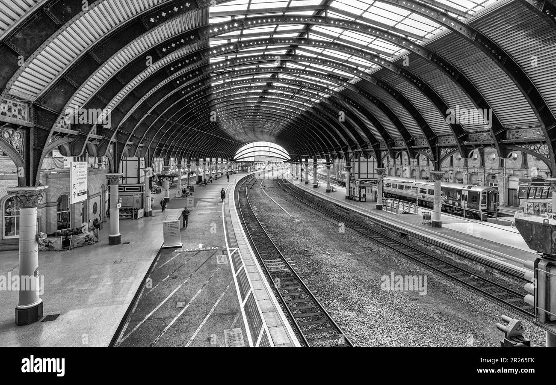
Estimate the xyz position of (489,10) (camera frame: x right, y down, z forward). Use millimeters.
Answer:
(8724, -7492, 12438)

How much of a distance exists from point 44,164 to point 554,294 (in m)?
21.0

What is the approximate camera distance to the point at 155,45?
13836mm

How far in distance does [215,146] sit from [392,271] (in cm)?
7013

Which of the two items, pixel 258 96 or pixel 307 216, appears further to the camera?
pixel 258 96

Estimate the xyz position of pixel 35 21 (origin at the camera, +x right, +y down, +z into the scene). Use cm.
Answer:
(-630, -444, 785)

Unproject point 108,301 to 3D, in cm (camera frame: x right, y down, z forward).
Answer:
(-577, 373, 1030)

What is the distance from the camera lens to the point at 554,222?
3.77 metres

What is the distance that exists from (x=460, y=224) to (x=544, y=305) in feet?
72.2

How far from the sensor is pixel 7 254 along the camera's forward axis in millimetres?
15555

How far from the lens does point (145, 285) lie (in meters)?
12.3

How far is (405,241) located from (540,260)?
56.5ft

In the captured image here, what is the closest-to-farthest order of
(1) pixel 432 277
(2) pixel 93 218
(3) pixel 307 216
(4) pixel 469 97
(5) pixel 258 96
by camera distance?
(1) pixel 432 277 → (4) pixel 469 97 → (2) pixel 93 218 → (3) pixel 307 216 → (5) pixel 258 96

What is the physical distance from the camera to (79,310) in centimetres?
968

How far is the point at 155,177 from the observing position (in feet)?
147

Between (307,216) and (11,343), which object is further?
(307,216)

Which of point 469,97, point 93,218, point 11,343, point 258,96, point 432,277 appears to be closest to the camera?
point 11,343

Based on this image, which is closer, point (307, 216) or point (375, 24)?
point (375, 24)

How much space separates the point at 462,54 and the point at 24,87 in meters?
19.1

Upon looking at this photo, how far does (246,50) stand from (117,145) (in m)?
10.6

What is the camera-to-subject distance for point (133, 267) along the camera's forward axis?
1382cm

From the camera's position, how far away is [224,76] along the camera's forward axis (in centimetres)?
2402

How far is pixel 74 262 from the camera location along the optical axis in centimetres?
1444
